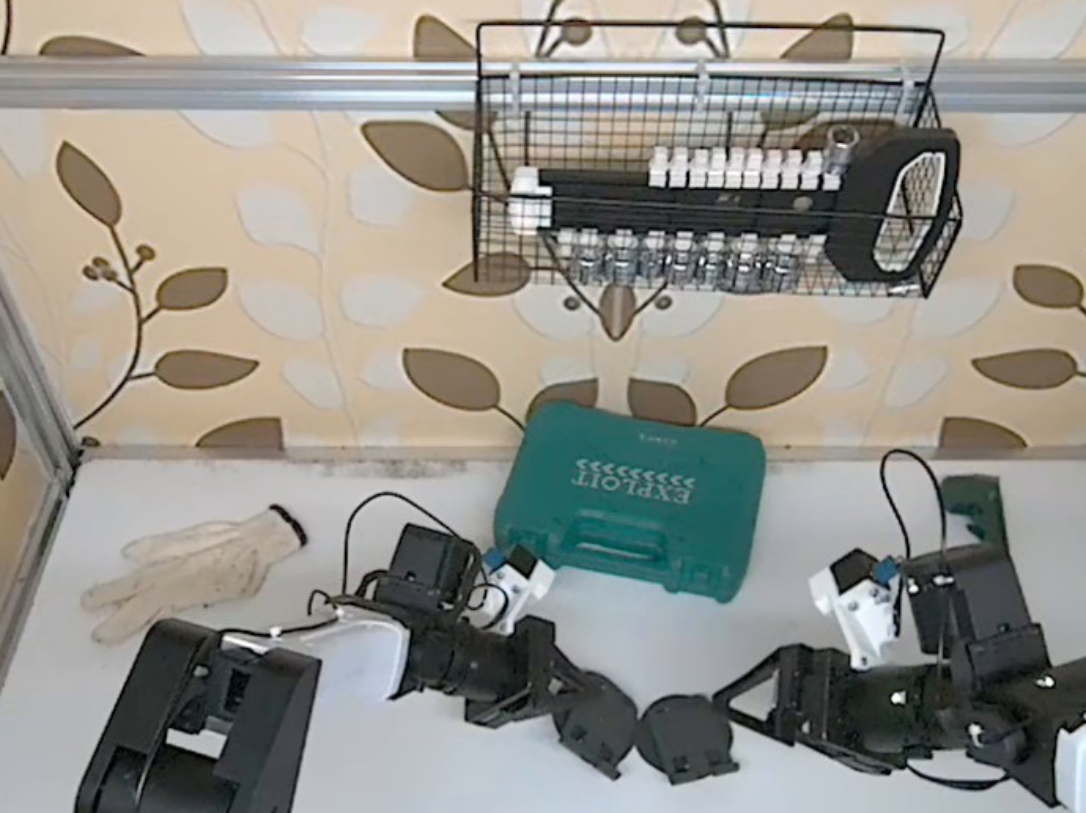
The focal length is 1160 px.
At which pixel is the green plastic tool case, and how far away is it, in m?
(624, 494), 1.132 m
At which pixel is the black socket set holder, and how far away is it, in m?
(888, 202), 0.850 m
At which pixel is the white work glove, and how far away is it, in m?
(192, 565), 1.129 m
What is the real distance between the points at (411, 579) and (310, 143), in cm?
40.0
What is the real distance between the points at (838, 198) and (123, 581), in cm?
73.5
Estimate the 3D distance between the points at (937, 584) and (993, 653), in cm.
5.2
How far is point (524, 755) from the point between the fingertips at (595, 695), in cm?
7.9
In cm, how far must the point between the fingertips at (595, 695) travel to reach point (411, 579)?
21.4
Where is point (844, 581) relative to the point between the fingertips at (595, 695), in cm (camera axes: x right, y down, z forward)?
16.9, -10.0, -16.9
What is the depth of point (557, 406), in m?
1.214
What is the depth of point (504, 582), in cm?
97.2
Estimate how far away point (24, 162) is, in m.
1.013
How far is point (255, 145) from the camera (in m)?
0.988
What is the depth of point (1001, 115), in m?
0.965
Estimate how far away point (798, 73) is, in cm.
91.7
